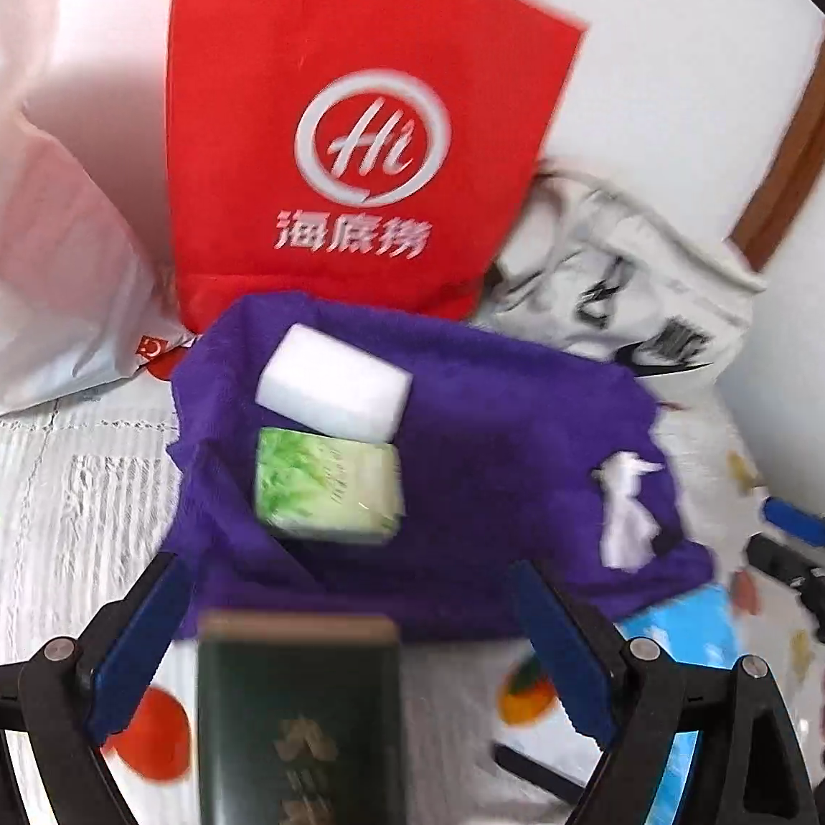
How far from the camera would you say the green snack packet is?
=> about 22.2cm
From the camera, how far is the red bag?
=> about 18.6cm
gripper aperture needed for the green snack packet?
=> about 5.4cm
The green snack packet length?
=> about 7.7cm
